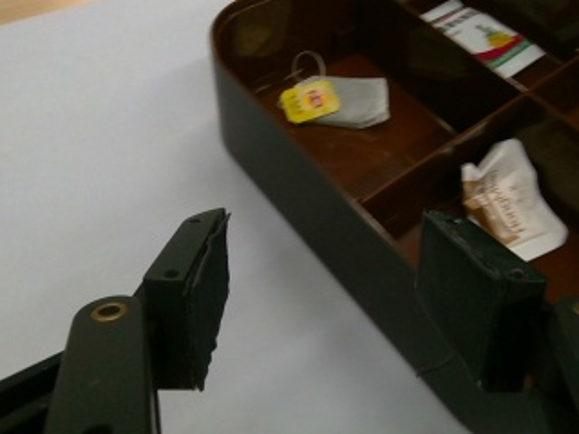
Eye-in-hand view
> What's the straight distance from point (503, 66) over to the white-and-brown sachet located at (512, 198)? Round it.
0.12 meters
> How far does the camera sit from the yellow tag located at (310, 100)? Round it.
0.24 meters
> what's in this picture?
A dark brown divided box holding a teabag with a yellow tag and some packets, on a white surface, with black gripper fingers in the foreground.
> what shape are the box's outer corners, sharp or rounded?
rounded
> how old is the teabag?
Can't tell its age from a photo.
